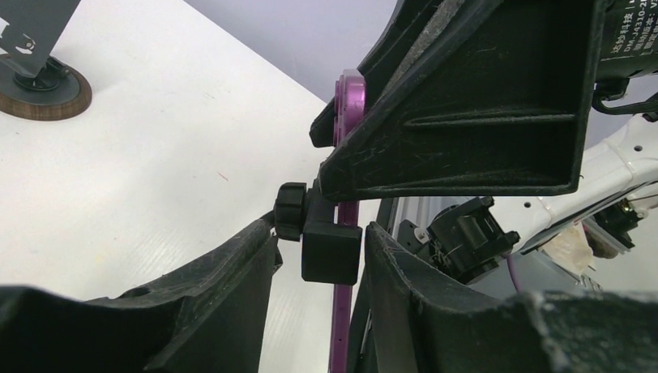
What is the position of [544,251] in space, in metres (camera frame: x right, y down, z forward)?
(0.480, 0.146, 0.779)

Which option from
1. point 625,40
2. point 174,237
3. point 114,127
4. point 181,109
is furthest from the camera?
point 181,109

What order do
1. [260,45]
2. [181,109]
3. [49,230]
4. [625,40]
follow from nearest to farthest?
[625,40] → [49,230] → [181,109] → [260,45]

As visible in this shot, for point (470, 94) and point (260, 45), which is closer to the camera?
point (470, 94)

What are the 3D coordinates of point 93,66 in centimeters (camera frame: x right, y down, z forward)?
(-28.5, -14.5, 42.1)

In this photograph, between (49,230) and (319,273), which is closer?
(319,273)

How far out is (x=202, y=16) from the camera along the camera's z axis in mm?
618

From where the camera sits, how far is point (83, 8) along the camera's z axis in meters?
0.470

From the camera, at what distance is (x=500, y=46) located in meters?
0.106

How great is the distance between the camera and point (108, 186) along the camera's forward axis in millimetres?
340

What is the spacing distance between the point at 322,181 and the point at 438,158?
1.58 inches

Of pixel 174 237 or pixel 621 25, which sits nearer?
pixel 621 25

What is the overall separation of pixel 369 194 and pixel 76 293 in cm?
27.3

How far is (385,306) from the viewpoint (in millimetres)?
84

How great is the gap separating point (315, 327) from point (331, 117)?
10.08 inches

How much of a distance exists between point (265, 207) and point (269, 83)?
0.265 metres

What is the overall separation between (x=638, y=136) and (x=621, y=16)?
313 mm

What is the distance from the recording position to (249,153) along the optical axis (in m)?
0.473

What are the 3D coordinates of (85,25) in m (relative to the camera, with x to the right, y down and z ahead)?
(-0.318, -0.210, 0.454)

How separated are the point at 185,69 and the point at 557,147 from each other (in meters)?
0.511

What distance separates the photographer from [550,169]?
0.111 meters

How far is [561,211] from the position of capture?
1.203 ft

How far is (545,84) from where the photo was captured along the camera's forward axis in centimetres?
10.7
